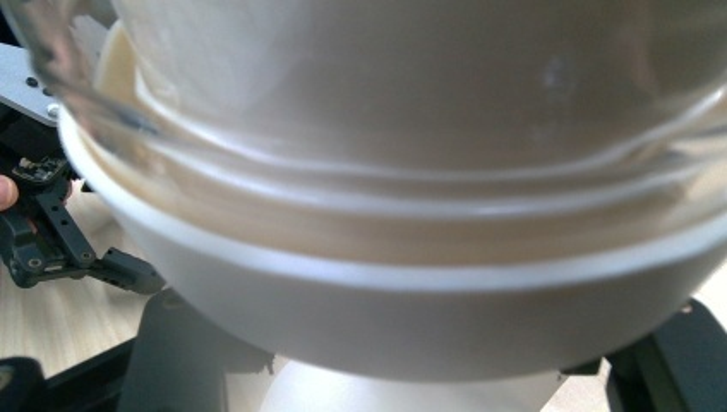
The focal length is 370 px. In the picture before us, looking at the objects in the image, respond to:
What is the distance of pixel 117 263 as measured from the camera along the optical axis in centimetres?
22.0

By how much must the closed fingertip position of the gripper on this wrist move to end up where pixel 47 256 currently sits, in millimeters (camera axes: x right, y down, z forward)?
(-179, 21, 87)

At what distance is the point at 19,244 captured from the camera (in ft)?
0.631

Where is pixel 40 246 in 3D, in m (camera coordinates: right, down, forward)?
(-0.173, 0.022, 0.199)

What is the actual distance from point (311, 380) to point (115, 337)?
128 mm

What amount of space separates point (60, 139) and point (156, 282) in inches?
3.94

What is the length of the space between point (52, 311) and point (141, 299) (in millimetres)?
54

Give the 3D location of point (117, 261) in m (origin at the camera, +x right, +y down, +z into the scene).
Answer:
(-0.146, 0.033, 0.220)

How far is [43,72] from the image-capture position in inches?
8.05

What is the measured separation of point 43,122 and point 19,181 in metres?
0.036

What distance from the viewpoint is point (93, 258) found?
210mm

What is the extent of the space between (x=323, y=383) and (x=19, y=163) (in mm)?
207

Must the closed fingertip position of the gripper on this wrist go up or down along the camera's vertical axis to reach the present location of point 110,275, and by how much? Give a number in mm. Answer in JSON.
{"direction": "down", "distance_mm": 35}

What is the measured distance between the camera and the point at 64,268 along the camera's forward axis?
0.674ft

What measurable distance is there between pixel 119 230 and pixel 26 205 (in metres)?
0.090

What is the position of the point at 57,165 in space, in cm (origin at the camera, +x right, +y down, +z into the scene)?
(-18.3, -2.4, 22.1)

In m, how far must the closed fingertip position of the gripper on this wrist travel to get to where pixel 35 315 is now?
0.258

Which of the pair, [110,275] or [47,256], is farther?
[110,275]

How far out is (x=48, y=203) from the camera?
0.212 m

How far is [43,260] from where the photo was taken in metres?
0.197

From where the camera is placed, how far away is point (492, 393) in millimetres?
184

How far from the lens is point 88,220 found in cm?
29.8
